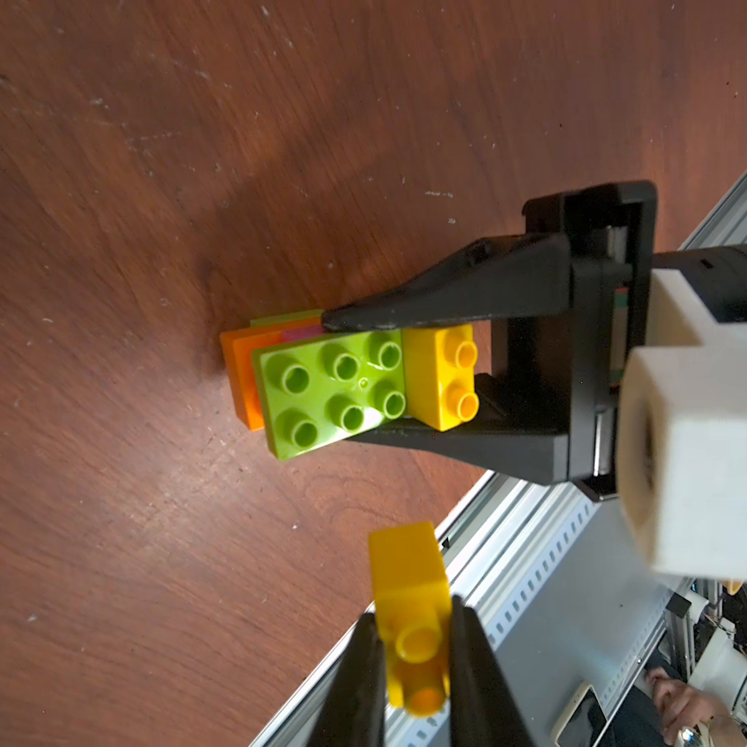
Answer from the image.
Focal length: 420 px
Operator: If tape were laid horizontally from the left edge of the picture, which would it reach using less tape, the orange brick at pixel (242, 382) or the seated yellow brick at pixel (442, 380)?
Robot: The orange brick.
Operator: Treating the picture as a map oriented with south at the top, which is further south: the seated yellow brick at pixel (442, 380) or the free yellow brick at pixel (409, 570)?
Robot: The seated yellow brick.
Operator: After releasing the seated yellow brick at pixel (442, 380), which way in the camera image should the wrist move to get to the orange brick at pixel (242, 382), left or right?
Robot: Left.
